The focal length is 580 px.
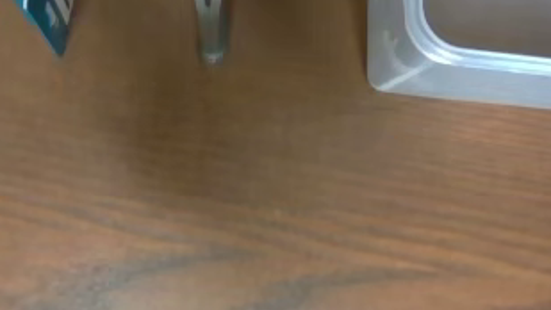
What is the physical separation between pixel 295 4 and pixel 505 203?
15.7cm

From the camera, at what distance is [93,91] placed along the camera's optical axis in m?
0.30

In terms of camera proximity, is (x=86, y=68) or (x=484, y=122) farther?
(x=484, y=122)

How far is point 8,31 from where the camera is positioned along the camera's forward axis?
0.981 ft

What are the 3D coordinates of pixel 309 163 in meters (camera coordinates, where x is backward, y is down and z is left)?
(-0.311, 0.005, -0.017)

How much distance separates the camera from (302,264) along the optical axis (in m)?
0.30

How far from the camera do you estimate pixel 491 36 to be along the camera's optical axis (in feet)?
1.10

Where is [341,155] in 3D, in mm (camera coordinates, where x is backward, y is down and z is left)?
(-314, 1, -34)

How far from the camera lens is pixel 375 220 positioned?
12.28 inches

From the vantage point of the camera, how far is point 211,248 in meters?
0.30

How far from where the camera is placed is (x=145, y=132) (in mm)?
302

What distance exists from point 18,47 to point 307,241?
0.604 feet

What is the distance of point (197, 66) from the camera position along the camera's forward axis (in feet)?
1.02

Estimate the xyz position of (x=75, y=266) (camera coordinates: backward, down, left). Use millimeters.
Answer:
(-287, 57, 103)

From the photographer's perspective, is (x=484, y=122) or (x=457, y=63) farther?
(x=484, y=122)

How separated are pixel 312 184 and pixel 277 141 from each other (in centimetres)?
3.0

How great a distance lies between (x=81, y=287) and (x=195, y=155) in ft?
0.29

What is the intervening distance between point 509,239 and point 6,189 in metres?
0.27

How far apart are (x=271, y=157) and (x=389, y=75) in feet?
0.24

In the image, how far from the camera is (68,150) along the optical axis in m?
0.29

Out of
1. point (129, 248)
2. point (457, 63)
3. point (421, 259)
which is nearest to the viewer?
point (457, 63)

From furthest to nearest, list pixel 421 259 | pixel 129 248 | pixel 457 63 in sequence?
pixel 421 259 > pixel 129 248 > pixel 457 63

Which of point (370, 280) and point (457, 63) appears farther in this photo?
point (370, 280)
